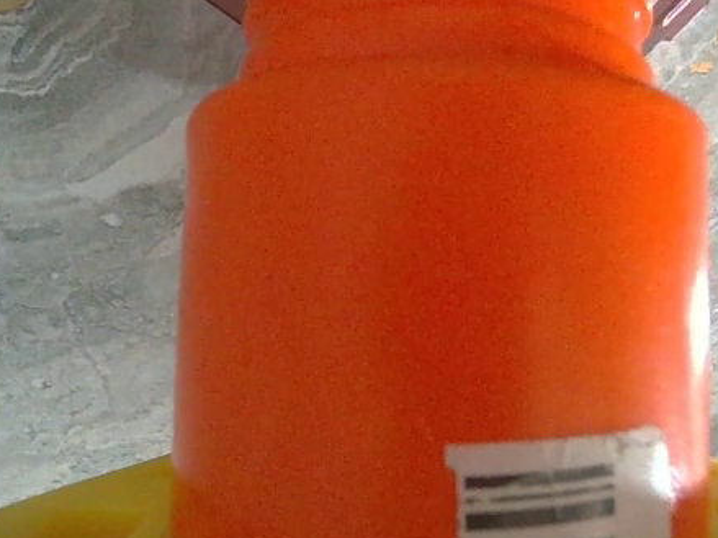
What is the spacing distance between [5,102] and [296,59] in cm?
6.4

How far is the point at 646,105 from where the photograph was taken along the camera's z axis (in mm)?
55

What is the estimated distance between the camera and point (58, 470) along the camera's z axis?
138mm

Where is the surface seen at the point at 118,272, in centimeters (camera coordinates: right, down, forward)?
(-4.3, 0.0, 11.9)

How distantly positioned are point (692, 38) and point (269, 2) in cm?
8.5

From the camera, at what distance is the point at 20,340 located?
123 millimetres

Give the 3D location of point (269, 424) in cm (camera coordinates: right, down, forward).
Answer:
(-0.7, 1.3, 5.6)

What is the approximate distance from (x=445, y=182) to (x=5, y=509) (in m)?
0.06

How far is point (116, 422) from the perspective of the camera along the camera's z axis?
13.5 centimetres

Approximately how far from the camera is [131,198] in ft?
0.37

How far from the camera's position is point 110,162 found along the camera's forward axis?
0.11 m

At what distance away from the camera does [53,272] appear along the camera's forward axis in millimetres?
117

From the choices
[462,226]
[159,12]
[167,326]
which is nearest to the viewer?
[462,226]

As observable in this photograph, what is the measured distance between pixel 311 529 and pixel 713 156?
0.11 m

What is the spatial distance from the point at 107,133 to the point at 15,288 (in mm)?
34

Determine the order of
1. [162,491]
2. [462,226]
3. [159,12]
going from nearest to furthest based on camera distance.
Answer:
[462,226] < [162,491] < [159,12]

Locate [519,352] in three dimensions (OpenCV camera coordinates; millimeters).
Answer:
(13, 7, 52)

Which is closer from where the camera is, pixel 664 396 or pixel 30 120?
pixel 664 396

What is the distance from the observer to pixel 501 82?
0.170ft

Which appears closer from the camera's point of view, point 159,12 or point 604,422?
point 604,422

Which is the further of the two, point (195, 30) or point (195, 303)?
point (195, 30)

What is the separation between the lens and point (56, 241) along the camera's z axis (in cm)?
11.5

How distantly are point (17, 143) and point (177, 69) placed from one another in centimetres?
2.8
